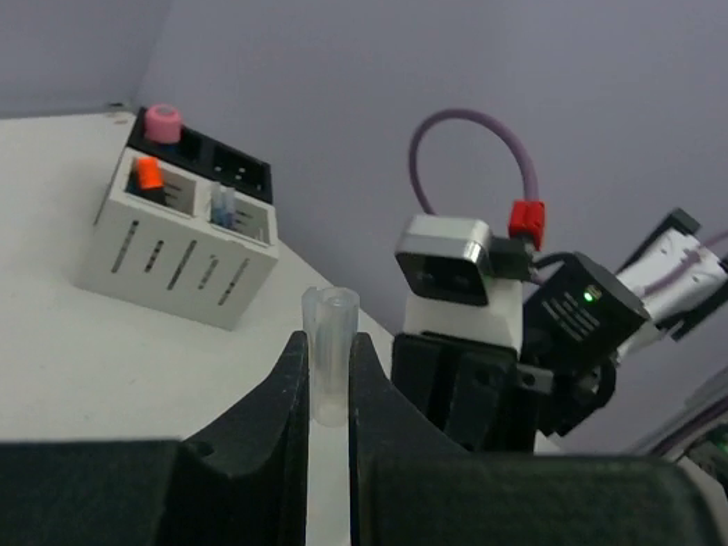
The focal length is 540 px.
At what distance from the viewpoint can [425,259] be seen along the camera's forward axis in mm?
247

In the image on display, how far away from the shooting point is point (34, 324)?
1.738 ft

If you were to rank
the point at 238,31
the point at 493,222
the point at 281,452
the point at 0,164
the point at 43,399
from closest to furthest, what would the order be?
the point at 281,452, the point at 43,399, the point at 0,164, the point at 493,222, the point at 238,31

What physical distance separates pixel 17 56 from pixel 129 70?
0.217 meters

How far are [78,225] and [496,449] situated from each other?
60.8 cm

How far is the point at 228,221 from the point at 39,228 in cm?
21.9

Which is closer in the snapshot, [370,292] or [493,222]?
[493,222]

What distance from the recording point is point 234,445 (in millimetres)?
75

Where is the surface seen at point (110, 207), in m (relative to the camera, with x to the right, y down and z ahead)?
(-0.254, -0.065, 0.537)

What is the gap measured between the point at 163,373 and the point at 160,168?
230 millimetres

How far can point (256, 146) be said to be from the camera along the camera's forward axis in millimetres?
925

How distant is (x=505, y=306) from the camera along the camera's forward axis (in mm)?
258

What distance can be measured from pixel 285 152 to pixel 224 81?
0.162 m

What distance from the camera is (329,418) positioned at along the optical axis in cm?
14.7

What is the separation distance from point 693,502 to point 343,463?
0.620 metres

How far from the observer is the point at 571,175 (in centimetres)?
74.6

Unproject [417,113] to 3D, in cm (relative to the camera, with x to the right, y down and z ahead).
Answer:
(7.9, -23.6, 80.4)

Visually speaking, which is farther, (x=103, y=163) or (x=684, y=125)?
(x=103, y=163)

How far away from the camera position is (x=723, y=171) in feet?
2.218

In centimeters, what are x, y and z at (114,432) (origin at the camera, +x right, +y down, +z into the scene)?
(-23.0, 14.7, 49.2)

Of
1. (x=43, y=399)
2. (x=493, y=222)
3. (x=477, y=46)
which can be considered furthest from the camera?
(x=493, y=222)

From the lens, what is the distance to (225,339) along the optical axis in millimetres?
661
